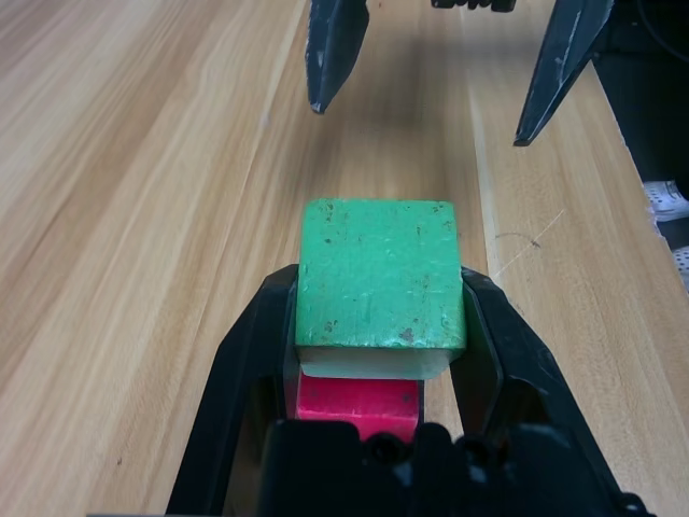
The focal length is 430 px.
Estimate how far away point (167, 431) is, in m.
0.17
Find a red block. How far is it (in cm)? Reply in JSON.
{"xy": [379, 406], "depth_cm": 13.1}
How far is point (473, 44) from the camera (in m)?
0.33
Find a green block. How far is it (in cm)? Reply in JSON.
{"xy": [381, 307], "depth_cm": 9.5}
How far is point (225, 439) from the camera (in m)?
0.07
